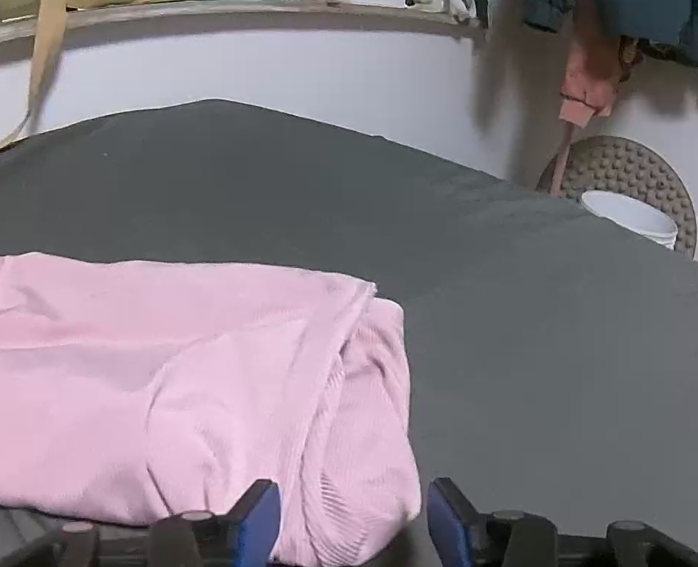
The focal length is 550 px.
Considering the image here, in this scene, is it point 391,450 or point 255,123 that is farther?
point 255,123

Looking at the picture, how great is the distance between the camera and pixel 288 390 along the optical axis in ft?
0.661

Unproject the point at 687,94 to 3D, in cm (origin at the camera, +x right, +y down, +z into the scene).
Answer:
(86.3, -52.1, 118.4)

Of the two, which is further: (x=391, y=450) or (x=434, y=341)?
(x=434, y=341)

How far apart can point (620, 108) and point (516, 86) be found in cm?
29.2

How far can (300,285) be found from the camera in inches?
10.34

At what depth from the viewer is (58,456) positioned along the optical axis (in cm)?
16.7

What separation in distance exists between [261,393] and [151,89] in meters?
0.661

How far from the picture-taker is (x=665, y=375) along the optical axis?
0.258 metres

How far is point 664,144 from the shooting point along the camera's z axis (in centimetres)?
127.8

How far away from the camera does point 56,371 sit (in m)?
0.192

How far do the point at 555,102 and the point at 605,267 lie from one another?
1222 mm

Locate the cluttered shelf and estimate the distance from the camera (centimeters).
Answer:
(196,7), 69.5 centimeters

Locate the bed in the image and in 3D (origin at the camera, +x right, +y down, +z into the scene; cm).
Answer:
(567, 322), at (12.3, 2.0, 29.6)

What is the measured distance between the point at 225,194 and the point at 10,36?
39.8 cm

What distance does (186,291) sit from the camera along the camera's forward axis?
25.9 centimetres

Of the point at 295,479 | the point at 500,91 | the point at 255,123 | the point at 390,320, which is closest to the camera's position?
the point at 295,479

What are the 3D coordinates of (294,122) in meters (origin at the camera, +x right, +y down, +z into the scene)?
(-0.064, -0.192, 0.637)

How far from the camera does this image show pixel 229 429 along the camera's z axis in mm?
180
